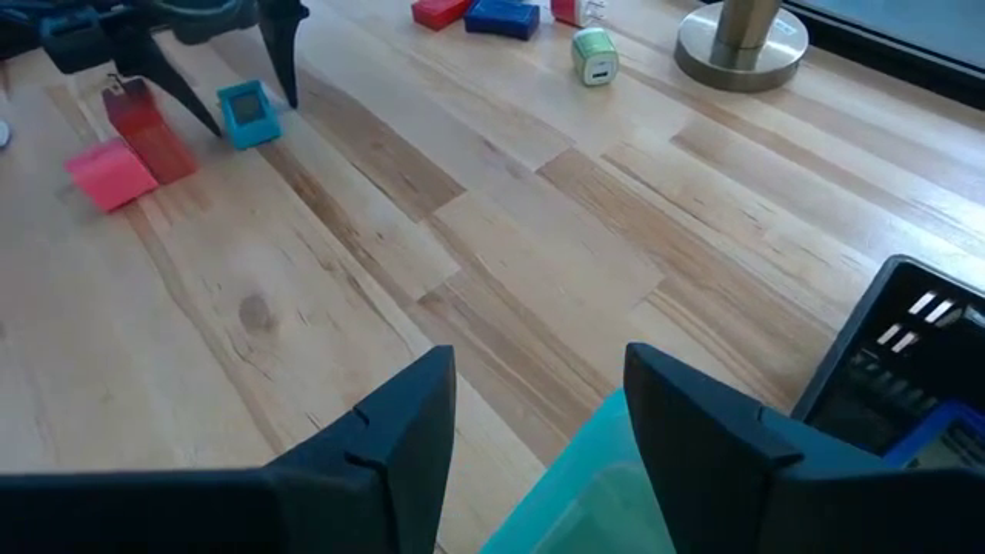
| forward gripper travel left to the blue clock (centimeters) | 29.0 |
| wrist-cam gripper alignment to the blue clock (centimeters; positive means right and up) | [-20.0, +3.1] |
